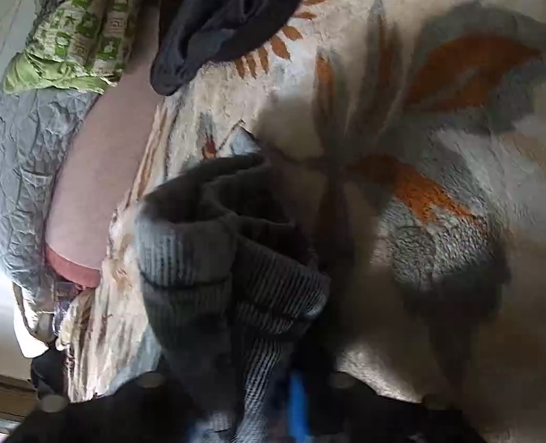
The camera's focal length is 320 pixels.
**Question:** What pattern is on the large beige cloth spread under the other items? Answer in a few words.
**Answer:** Orange and grey leaf shapes

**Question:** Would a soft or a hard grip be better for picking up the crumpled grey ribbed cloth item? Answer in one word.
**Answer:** Soft

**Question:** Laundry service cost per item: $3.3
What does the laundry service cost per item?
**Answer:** The laundry service costs $3.3 per item.

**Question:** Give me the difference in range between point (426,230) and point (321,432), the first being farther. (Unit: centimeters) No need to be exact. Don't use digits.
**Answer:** Three centimetres.

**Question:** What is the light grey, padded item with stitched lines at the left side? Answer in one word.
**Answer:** Quilt

